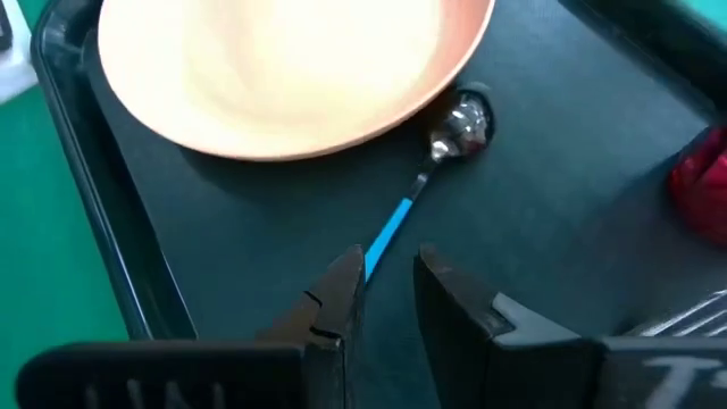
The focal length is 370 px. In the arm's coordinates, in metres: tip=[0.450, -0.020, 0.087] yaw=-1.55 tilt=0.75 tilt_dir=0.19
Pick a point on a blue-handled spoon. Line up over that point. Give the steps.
Blue-handled spoon: at (390, 231)
Spot straight below the gripper: (407, 298)
Gap right in the picture ≈ -0.007 m
Gap up in the picture ≈ 0.034 m
Picture right, in the arm's axes = (cos(yaw), sin(yaw)) = (cos(-1.55), sin(-1.55)) = (0.021, -1.000)
Picture up, in the arm's axes = (-sin(yaw), cos(yaw)) = (1.000, 0.021)
Move = gap right × picture right + gap up × picture up = -0.007 × (0.021, -1.000) + 0.034 × (1.000, 0.021) = (0.034, 0.008) m
New position = tip + move = (0.450, -0.020) + (0.034, 0.008) = (0.484, -0.012) m
Length of the move = √(0.034² + 0.008²) = 0.035 m
Lined up before the move (within 0.02 m)? 0.035 ≥ 0.02, so no
